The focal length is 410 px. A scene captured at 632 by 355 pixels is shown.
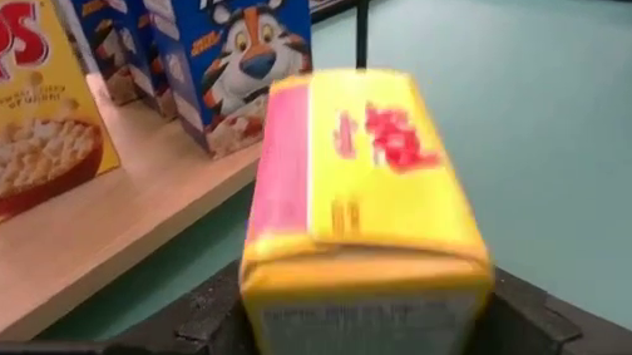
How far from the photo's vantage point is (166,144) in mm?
240

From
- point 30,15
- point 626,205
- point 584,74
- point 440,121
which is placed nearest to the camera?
point 30,15

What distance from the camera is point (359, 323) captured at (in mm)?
75

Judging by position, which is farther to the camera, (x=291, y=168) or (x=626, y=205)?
(x=626, y=205)

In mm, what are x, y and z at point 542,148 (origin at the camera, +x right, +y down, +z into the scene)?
(164, -21, 292)

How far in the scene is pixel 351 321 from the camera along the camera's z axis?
2.96 inches

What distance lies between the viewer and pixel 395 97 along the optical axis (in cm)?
10.6

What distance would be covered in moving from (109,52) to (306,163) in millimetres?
232

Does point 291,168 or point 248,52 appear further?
point 248,52

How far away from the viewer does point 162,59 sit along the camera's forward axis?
22.0 centimetres

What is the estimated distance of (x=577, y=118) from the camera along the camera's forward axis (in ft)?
1.051

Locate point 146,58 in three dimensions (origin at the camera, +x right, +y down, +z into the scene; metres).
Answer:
(-0.098, -0.068, 0.235)

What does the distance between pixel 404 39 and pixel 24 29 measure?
0.386m

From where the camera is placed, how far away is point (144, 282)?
8.52 inches

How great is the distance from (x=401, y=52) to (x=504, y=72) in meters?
0.107

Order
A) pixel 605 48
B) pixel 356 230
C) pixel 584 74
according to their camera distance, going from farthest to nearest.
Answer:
pixel 605 48, pixel 584 74, pixel 356 230

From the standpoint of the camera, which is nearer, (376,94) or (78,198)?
(376,94)

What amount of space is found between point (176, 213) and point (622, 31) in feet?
1.680

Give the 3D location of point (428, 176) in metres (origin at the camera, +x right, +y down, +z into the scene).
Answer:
(0.023, 0.000, 0.083)

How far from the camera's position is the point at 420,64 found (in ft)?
1.363

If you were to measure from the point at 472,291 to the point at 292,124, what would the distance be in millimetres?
55

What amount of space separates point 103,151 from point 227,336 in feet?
0.597

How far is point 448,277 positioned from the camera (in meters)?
0.069
